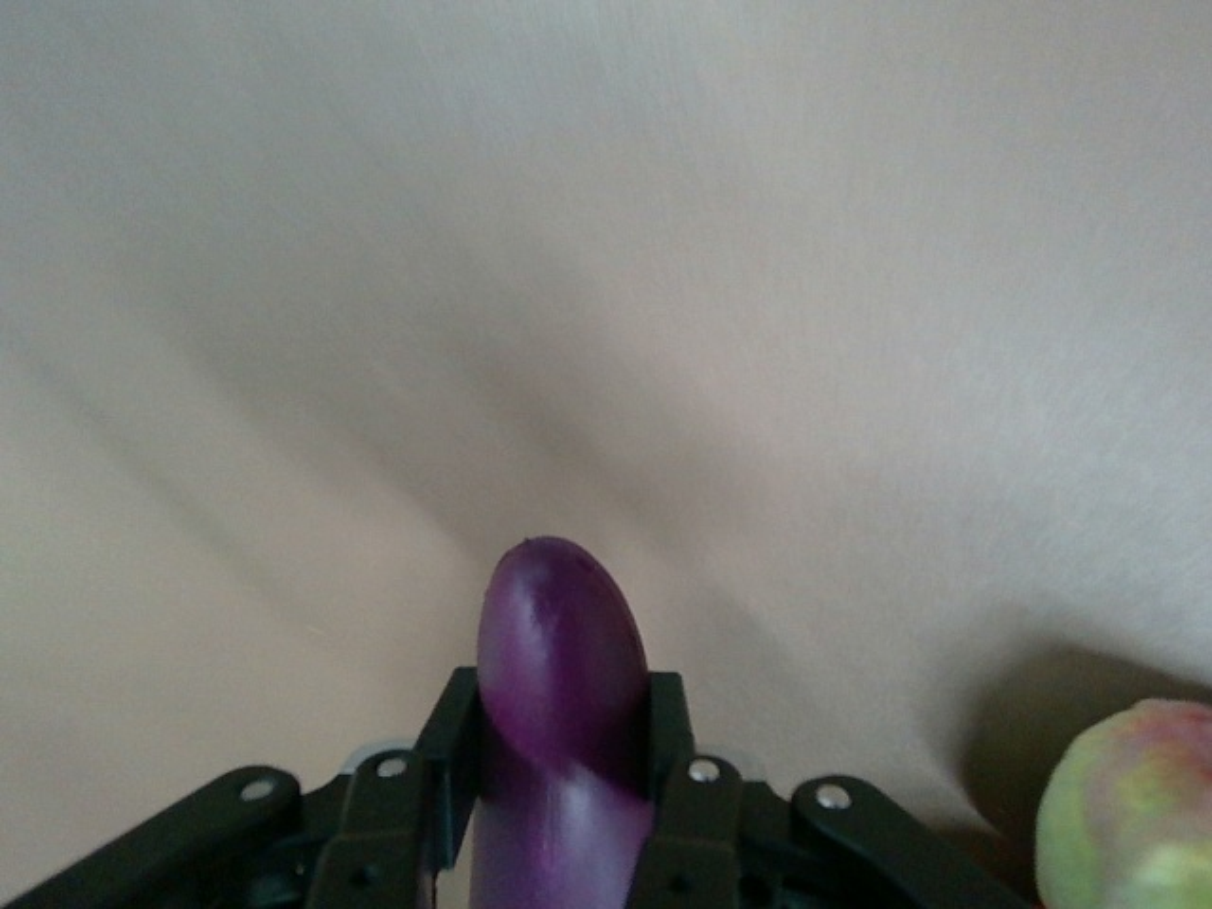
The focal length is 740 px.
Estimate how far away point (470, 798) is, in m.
0.142
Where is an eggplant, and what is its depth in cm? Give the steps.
Location: (565, 813)
Endpoints: (487, 722), (644, 727)
Span in the image = sqrt((644 - 487)^2 + (727 - 722)^2) = 157 px
Actual span ≈ 3.0 cm
Distance from the camera = focal length * actual span / span in the image = 740 * 3.0 / 157 = 14.1 cm
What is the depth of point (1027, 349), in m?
0.175
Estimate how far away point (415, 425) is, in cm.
21.6
